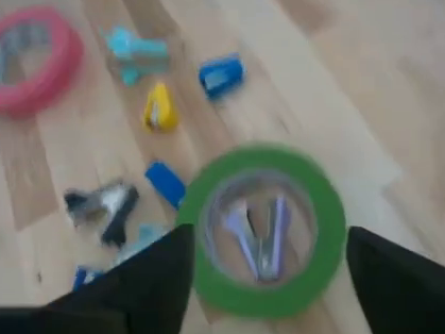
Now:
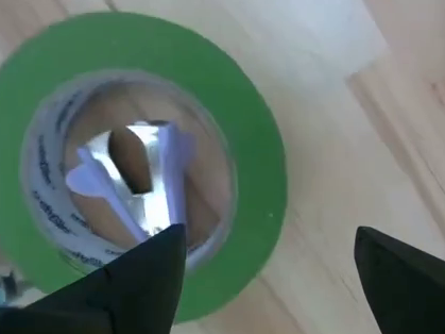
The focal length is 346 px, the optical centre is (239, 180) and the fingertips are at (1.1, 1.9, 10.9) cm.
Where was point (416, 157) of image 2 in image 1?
[428, 236]
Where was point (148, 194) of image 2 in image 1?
[262, 238]
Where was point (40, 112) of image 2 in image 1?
[212, 193]
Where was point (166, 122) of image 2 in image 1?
[279, 196]
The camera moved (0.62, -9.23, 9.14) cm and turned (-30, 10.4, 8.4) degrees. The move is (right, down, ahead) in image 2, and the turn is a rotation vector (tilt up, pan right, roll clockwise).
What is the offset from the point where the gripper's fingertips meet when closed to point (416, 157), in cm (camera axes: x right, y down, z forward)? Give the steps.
In image 1: (428, 236)
Lens distortion: small
With the camera's turn undone = (428, 236) rotated by (30, -10.4, -8.4) degrees = (355, 27)
Disparity in y = 27 - 157 = -130 px
Pixels from centre = 27 - 180 = -153 px
Depth = (focal length × move down - pixels from centre × move ahead) / disparity = (346 × (-9.23) - (-153) × 9.14) / (-130) = (-3193.58 - (-1398.42)) / (-130) = -1795.16 / (-130) = 13.8 cm
Right of the camera = (x - centre x) × depth / focal length = (416 - 239) × 13.8 / 346 = 7.1 cm
Down from the camera = (y - centre y) × depth / focal length = (157 - 180) × 13.8 / 346 = -0.9 cm
From the fingertips = (right, down, depth) - fingertips = (7.1, -0.9, 13.8) - (1.1, 1.9, 10.9) = (6.0, -2.8, 2.9) cm
Would the fingertips close on that exact spot? no
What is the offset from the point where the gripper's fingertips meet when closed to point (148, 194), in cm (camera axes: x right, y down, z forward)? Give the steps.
In image 1: (262, 238)
Lens distortion: small
With the camera's turn undone = (262, 238) rotated by (30, -10.4, -8.4) degrees = (192, 51)
Disparity in y = 51 - 194 = -143 px
Pixels from centre = 51 - 180 = -129 px
Depth = (focal length × move down - pixels from centre × move ahead) / disparity = (346 × (-9.23) - (-129) × 9.14) / (-143) = (-3193.58 - (-1179.06)) / (-143) = -2014.52 / (-143) = 14.1 cm
Right of the camera = (x - centre x) × depth / focal length = (148 - 239) × 14.1 / 346 = -3.7 cm
Down from the camera = (y - centre y) × depth / focal length = (194 - 180) × 14.1 / 346 = 0.6 cm
From the fingertips = (right, down, depth) - fingertips = (-3.7, 0.6, 14.1) - (1.1, 1.9, 10.9) = (-4.8, -1.3, 3.2) cm
Would the fingertips close on that exact spot? no
